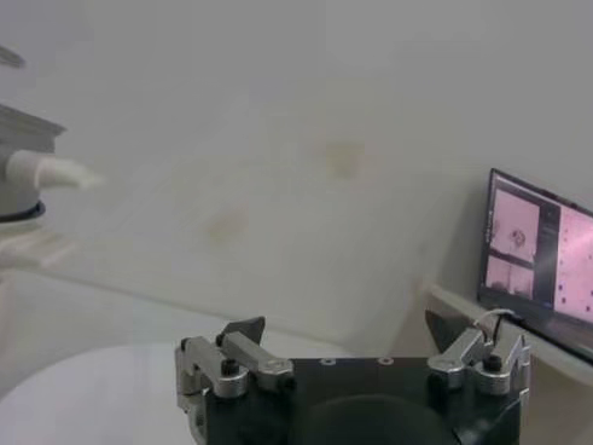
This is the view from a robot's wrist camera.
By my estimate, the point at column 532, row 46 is 76 cm from the camera.
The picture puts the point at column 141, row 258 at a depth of 65 cm.
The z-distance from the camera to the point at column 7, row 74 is 59 cm.
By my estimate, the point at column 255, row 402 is 14 cm from the camera.
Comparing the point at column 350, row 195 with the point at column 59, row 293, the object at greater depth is the point at column 350, row 195.
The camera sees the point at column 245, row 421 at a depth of 13 cm.
